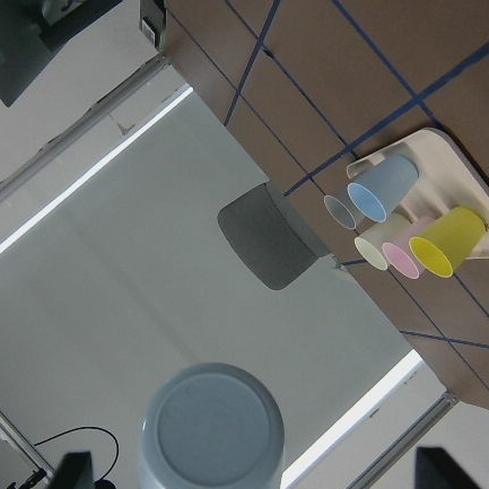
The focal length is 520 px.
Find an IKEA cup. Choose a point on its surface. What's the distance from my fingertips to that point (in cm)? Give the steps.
Where the fingertips would meet: at (250, 464), depth ~ 16.0 cm
IKEA cup: at (451, 237), depth ~ 72.7 cm
Forward = object depth - fingertip depth = 72.7 - 16.0 = 56.7 cm
Right of the fingertips ~ 31.7 cm
Down from the fingertips ~ -10.2 cm
Distance = sqrt(forward**2 + right**2 + down**2) = sqrt(56.7**2 + 31.7**2 + (-10.2)**2) = 65.8 cm
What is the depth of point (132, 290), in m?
2.252
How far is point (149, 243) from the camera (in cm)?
226.5
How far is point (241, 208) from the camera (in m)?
2.079
